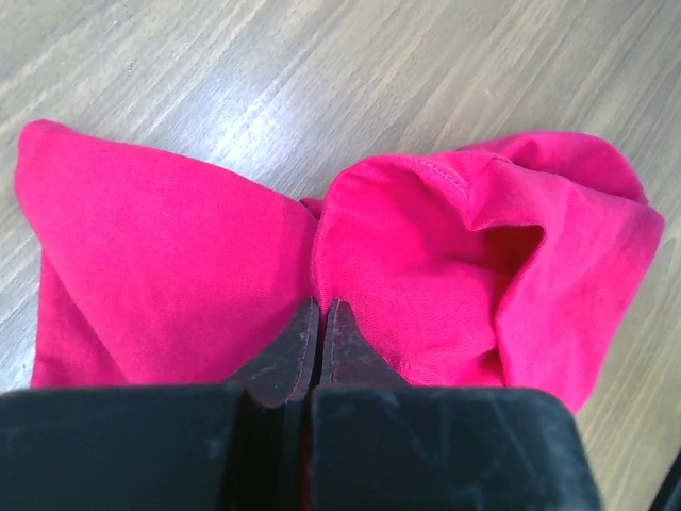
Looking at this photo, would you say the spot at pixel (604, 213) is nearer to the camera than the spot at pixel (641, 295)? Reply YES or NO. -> YES
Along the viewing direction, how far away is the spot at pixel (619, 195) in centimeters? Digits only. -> 21.1
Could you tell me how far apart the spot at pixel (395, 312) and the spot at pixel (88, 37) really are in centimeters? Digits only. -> 16.1
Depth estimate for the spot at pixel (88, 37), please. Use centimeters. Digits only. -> 16.4
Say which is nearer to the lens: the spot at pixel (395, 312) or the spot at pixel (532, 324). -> spot at pixel (395, 312)
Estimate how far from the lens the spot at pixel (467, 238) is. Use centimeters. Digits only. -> 17.0
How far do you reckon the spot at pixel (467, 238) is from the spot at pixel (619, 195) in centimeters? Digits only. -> 10.3
